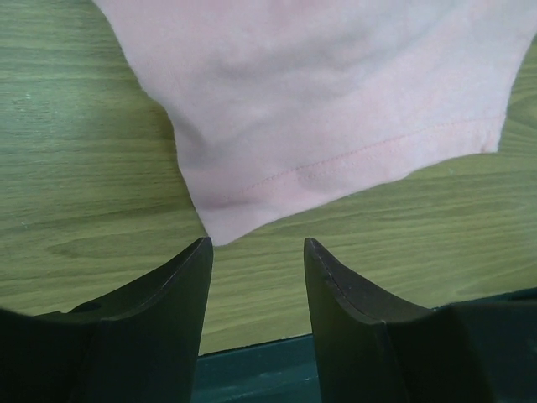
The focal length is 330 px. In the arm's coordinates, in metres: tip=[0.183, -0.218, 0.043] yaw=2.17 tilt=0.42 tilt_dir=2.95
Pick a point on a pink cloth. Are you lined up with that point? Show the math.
Pink cloth: at (303, 104)
Where the gripper would land: (240, 208)
Error right in the image ≈ 0.032 m
Error up in the image ≈ 0.053 m
Image right, in the arm's axes = (cos(yaw), sin(yaw)) = (cos(2.17), sin(2.17)) = (-0.564, 0.826)
Image up, in the arm's axes = (-sin(yaw), cos(yaw)) = (-0.826, -0.564)
Move = error right × image right + error up × image up = 0.032 × (-0.564, 0.826) + 0.053 × (-0.826, -0.564) = (-0.062, -0.003) m
Goal = tip + move = (0.183, -0.218) + (-0.062, -0.003) = (0.121, -0.221) m
Distance to move = √((-0.062)² + (-0.003)²) = 0.062 m
Lined up (within 0.02 m)? 0.062 ≥ 0.02, so no
